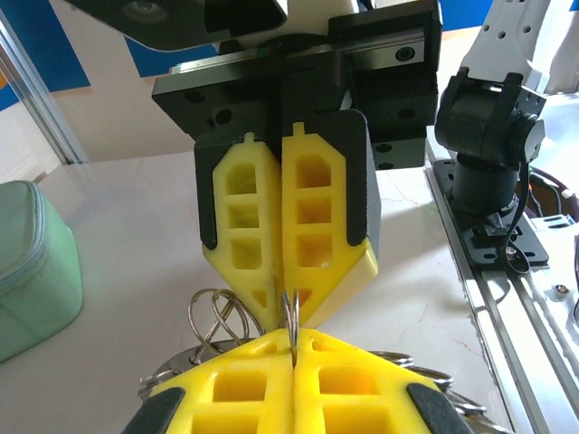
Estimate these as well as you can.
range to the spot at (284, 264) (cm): 10.9
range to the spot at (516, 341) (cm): 28.3
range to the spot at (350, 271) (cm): 10.2
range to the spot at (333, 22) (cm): 11.7
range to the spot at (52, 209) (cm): 45.8
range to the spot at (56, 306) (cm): 36.3
